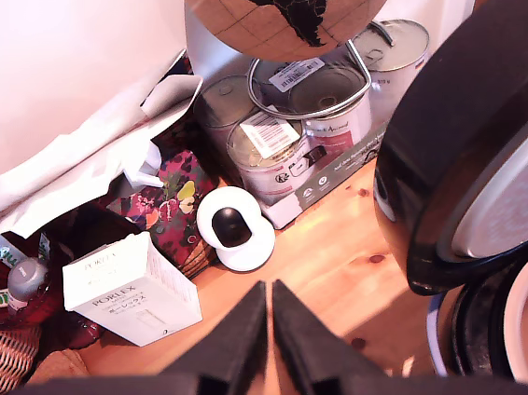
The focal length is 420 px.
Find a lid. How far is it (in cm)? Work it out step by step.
Location: (224, 103)
Edges: (194, 110), (247, 96)
Size in the image = √((247 − 194)² + (110 − 96)²) = 55 px
Actual size ≈ 8.5 cm
Depth = focal length × actual size ÷ size in the image = 420 × 8.5 ÷ 55 = 64.9 cm
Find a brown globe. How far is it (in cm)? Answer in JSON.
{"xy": [282, 17], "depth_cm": 40.1}
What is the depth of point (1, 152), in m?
0.590
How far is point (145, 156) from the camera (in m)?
0.469
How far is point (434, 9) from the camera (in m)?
0.844
